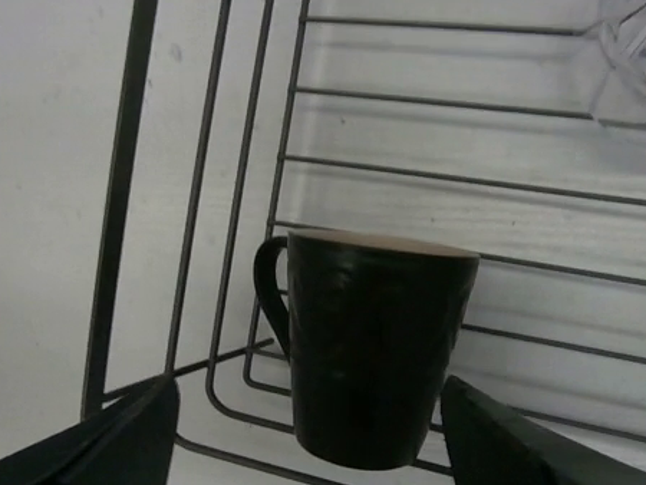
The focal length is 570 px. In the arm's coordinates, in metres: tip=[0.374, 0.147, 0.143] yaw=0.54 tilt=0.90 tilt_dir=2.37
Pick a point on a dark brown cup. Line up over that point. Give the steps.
Dark brown cup: pixel (368, 330)
Going straight down, the gripper lands at: (340, 363)
Gap right in the image ≈ 0.010 m
Gap up in the image ≈ 0.010 m
Image right, in the arm's axes = (cos(yaw), sin(yaw)) = (cos(0.54), sin(0.54)) = (0.858, 0.514)
Image up, in the arm's axes = (-sin(yaw), cos(yaw)) = (-0.514, 0.858)
Move = gap right * image right + gap up * image up = 0.010 * (0.858, 0.514) + 0.010 * (-0.514, 0.858) = (0.003, 0.014) m
Goal = tip + move = (0.374, 0.147) + (0.003, 0.014) = (0.377, 0.161) m
Length of the move = sqrt(0.003^2 + 0.014^2) = 0.014 m
Already lined up (within 0.02 m)? 0.014 < 0.02, so yes
